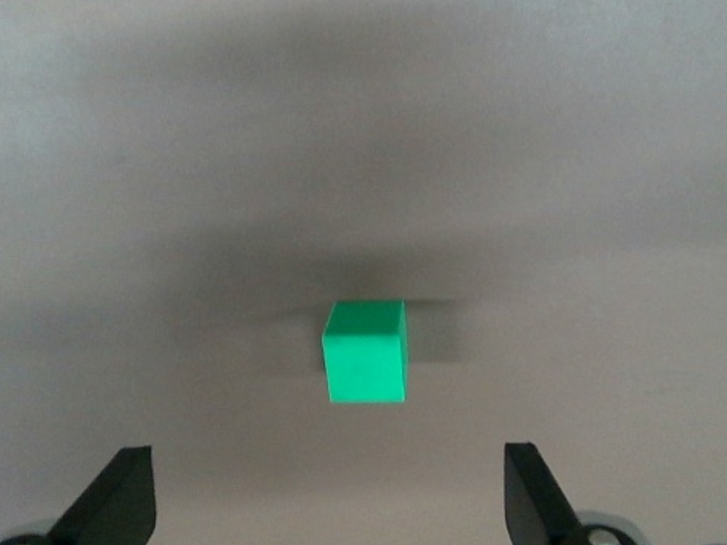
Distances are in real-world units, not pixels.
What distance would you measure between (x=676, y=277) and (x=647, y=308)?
19 millimetres

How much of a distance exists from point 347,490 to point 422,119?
0.216 m

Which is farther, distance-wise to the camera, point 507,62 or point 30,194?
point 30,194

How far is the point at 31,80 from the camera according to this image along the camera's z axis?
0.884 feet

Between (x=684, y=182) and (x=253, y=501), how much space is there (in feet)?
0.949

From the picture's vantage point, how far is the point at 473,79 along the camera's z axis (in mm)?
246

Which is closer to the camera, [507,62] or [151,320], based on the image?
[507,62]

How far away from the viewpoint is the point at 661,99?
0.239 meters

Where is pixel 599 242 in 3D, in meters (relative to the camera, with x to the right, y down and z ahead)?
(0.107, -0.014, 0.269)

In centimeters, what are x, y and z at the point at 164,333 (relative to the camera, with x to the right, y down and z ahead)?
(-10.6, 3.2, 31.9)

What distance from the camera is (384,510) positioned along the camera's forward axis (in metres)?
0.352

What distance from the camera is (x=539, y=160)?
257 millimetres

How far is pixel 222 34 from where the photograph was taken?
0.821 ft

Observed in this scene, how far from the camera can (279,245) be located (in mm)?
290

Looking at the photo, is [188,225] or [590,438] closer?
[188,225]

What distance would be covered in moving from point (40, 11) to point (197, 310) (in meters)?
0.156

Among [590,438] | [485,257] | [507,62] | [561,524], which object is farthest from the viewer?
[590,438]

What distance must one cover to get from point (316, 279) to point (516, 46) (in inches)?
5.54

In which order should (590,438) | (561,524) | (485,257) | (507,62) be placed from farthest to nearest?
(590,438) → (485,257) → (507,62) → (561,524)

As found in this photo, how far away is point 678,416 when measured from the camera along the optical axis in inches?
11.90

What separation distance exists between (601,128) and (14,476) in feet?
1.285

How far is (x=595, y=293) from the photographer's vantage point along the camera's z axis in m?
0.280

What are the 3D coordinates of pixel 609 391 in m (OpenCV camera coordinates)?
(0.123, 0.060, 0.301)
